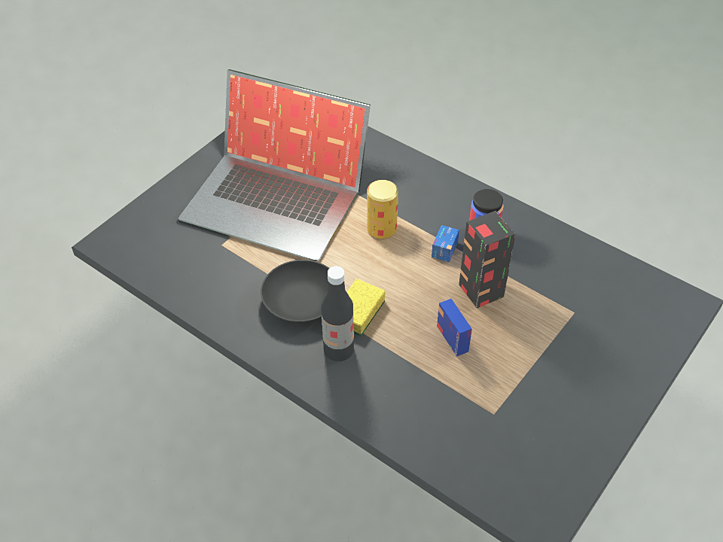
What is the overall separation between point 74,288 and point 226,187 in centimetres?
99.0

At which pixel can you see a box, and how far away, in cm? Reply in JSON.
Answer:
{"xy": [486, 258], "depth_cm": 173.4}

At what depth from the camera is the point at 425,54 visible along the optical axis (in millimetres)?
3622

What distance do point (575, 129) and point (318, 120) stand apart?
1591 mm

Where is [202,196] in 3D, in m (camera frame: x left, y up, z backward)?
(0.360, 0.168, -2.048)

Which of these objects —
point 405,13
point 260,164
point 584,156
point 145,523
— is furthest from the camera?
point 405,13

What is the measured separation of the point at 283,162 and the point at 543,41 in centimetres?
195.8

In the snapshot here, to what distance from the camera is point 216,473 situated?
2.402 m

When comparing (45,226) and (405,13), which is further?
(405,13)

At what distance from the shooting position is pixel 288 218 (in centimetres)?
200.1

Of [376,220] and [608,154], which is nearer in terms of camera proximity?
[376,220]

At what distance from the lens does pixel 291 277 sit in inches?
74.37

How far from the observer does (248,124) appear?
6.813 ft

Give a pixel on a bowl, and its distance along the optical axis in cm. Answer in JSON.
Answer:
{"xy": [296, 290], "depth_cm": 187.6}

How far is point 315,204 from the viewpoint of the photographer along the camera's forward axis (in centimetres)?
202.9

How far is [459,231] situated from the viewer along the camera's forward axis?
1.991 metres

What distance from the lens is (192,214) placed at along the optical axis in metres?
2.010

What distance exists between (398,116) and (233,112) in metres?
1.381

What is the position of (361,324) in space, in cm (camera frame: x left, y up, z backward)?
(-0.1, -10.6, -177.9)
